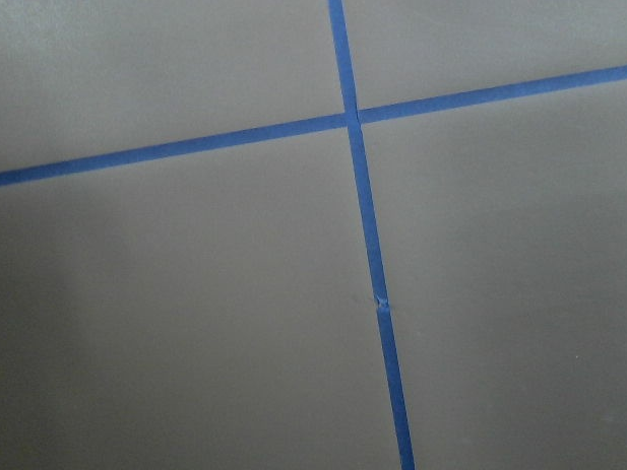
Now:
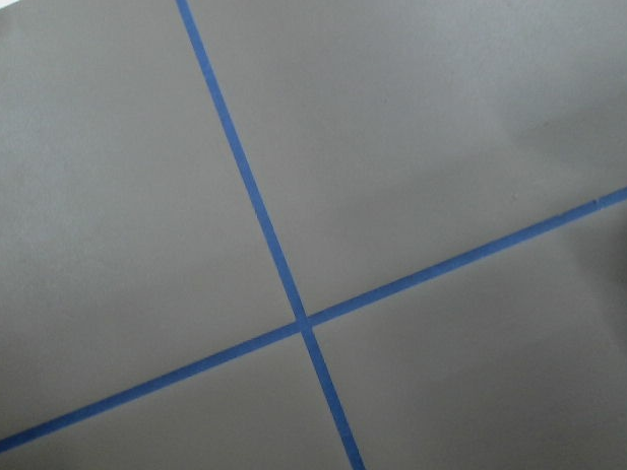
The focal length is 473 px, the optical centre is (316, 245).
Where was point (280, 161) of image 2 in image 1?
out of view
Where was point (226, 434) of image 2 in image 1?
[241, 221]
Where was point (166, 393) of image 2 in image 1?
[180, 162]
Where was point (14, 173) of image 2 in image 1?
out of view
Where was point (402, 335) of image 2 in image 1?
[462, 155]
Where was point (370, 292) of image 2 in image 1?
[438, 98]
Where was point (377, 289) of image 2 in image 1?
[447, 97]
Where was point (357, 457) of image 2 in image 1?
[379, 273]
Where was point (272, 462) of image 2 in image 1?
[287, 260]
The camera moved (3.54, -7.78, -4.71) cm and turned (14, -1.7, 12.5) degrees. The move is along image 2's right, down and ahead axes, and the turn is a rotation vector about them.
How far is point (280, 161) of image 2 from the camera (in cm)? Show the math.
In image 1: out of view, so can't triangulate
Depth by eye ≈ 42.2 cm
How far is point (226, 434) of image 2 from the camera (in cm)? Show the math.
In image 1: (241, 221)
Lens distortion: small
With the camera's turn undone = (241, 221) rotated by (-14, 1.7, -12.5) degrees = (263, 352)
Parallax in y = 352 - 434 = -82 px
Pixels from centre = 352 - 245 = 107 px
Depth = (focal length * move down - pixels from centre * move ahead) / parallax = (473 * (-7.78) - 107 * (-4.71)) / (-82) = (-3679.94 - (-503.97)) / (-82) = -3175.97 / (-82) = 38.7 cm
